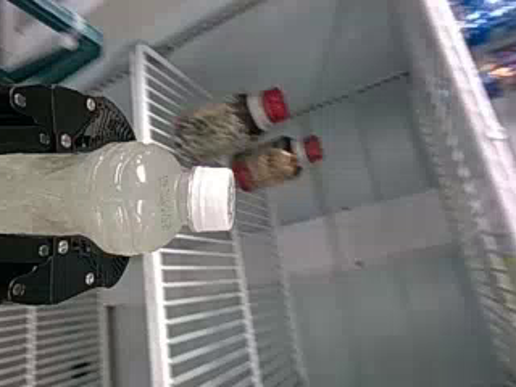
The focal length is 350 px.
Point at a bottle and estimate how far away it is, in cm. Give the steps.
Location: (223, 124)
Endpoints: (176, 144), (285, 104)
Size in pixels = sqrt((285 - 176)^2 + (144 - 104)^2) = 116 px
Real size: about 13.0 cm
Depth = focal length * real size / size in pixels = 350 * 13.0 / 116 = 39.2 cm
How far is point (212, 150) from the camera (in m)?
0.397
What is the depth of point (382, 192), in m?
0.579
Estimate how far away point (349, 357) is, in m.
0.561
